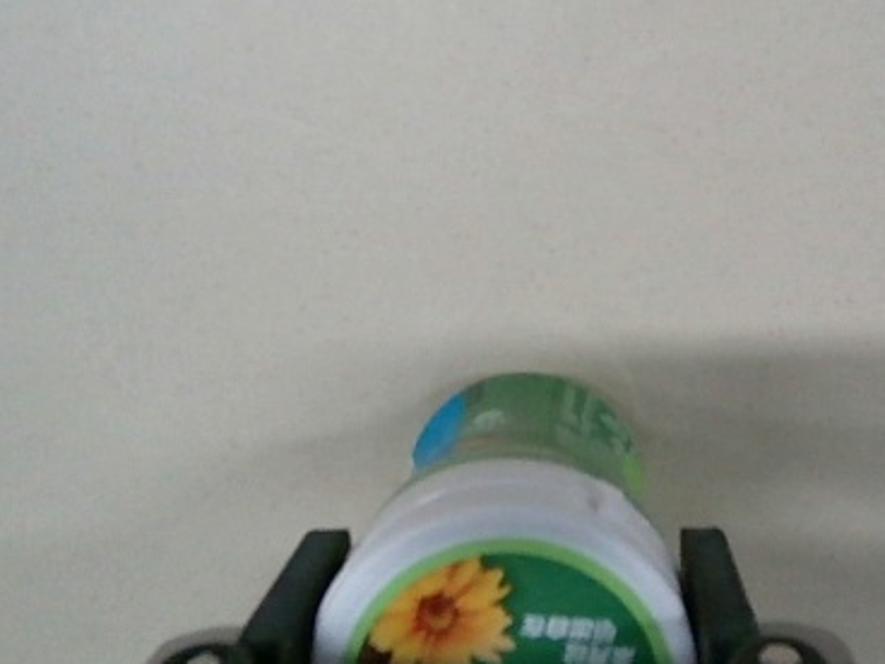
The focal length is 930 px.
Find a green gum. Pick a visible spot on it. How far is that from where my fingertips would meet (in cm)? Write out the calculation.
Where the fingertips would meet: at (518, 562), depth ≈ 15.5 cm
Green gum: at (513, 593), depth ≈ 12.4 cm
Ahead = object depth - fingertip depth = 12.4 - 15.5 = -3.1 cm
Right of the fingertips ≈ 0.1 cm
Down from the fingertips ≈ -0.7 cm
Total distance = √(ahead² + right² + down²) = √((-3.1)² + 0.1² + (-0.7)²) = 3.2 cm
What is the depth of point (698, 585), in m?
0.126
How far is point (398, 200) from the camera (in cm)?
20.9
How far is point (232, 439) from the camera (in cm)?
21.0
